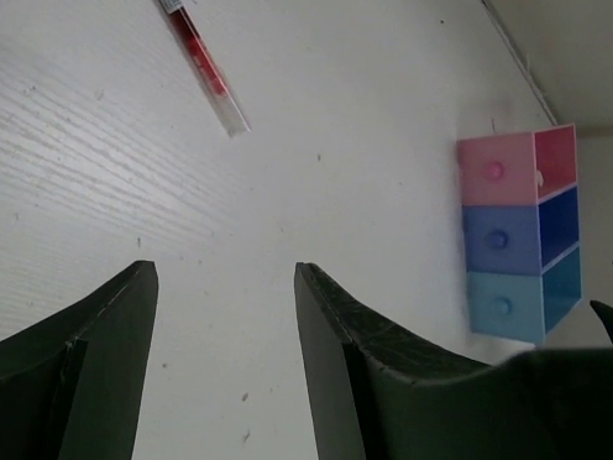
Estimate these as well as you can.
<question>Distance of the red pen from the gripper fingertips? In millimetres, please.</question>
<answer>~178 millimeters</answer>
